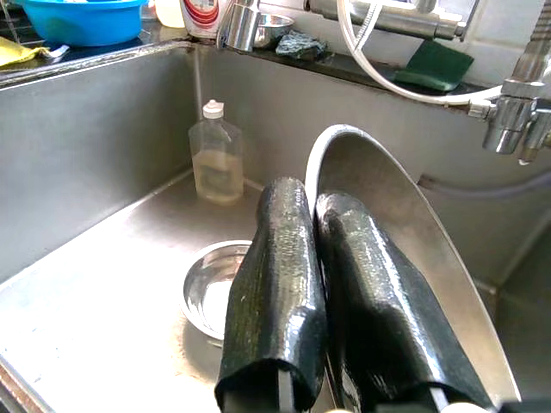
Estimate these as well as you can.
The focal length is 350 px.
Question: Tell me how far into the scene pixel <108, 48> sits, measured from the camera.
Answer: 45.3cm.

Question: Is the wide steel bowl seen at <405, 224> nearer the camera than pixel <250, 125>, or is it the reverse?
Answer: The wide steel bowl seen at <405, 224> is the nearer one.

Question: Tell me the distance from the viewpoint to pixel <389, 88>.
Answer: I'd say 38.8cm.

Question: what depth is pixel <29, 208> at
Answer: 41.6cm.

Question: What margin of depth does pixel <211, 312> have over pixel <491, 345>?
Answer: 21.4cm farther.

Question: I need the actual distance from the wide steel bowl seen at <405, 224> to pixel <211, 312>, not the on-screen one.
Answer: That's roughly 27.8cm.

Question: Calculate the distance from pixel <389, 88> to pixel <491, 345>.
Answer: Around 28.7cm, point to point.

